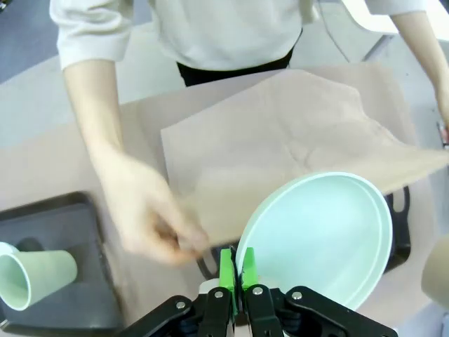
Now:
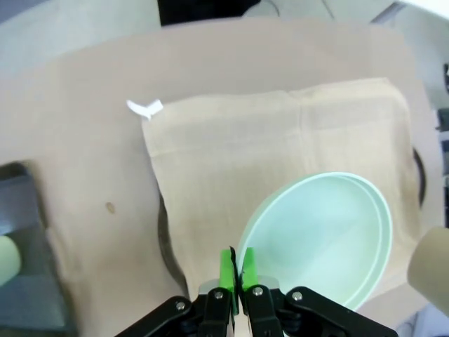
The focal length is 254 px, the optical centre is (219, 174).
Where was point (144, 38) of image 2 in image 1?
[170, 96]
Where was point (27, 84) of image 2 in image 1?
[80, 133]
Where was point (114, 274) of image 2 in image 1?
[156, 278]
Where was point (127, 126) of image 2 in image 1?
[163, 165]
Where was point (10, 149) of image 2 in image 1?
[69, 183]
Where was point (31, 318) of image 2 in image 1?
[82, 319]
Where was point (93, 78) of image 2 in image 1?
[134, 129]
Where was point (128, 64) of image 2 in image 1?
[160, 118]
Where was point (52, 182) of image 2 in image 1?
[107, 208]
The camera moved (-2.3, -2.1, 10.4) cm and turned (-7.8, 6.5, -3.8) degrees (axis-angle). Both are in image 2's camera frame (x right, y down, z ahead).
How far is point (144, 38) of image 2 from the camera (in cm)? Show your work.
Same point in image 1: (170, 96)
Lens distortion: too large to triangulate
Estimated depth ≈ 31.7 cm
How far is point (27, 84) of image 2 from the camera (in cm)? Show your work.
Same point in image 1: (80, 133)
Lens distortion: too large to triangulate
Estimated depth ≈ 27.6 cm
